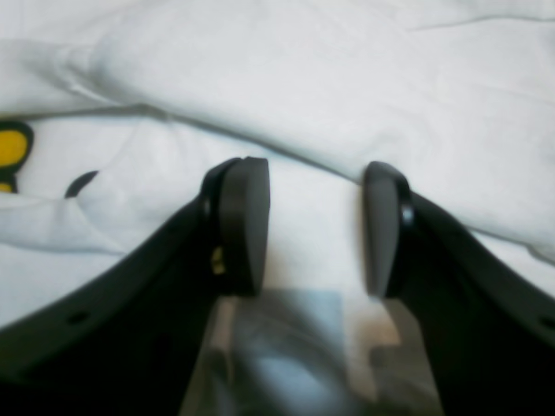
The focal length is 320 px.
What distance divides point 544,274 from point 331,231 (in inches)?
3.13

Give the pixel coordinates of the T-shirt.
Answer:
[406, 97]

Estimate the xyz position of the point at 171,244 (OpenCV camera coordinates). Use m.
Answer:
(-0.025, 0.009, 0.079)

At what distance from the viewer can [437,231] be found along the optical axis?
0.248 ft

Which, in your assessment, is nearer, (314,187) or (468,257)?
(468,257)

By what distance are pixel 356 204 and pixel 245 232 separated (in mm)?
44

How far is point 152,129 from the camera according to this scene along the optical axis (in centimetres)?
12.2

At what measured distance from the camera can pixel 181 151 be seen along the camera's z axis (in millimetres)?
120

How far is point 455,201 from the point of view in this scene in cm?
10.6

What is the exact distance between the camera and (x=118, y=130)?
12.6 centimetres

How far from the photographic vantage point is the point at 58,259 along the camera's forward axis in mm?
117

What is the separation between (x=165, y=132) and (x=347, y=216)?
73 millimetres

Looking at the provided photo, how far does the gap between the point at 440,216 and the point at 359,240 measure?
33mm

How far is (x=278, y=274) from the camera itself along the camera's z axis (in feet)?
0.36

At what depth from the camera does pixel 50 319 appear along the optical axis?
0.06 meters

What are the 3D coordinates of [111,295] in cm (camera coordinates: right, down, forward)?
(-3.2, 1.7, 6.5)
